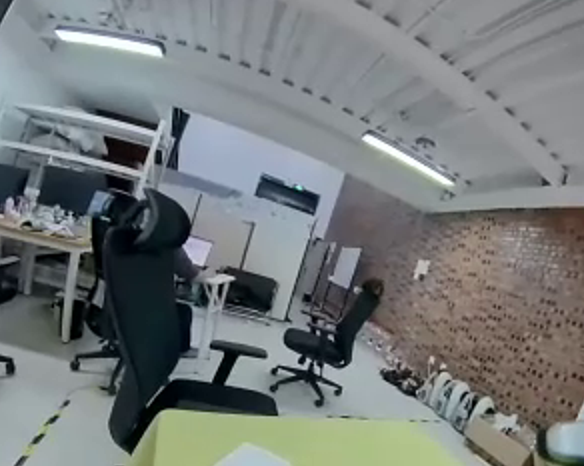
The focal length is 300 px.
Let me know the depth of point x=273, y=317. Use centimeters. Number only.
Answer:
460.7
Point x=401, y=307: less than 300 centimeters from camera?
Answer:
No.
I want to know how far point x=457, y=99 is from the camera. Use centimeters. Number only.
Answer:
221.7
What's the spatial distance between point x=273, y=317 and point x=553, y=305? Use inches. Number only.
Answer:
148.4
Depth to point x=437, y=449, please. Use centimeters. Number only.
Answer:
50.9
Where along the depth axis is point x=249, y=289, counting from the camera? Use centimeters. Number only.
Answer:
427.3
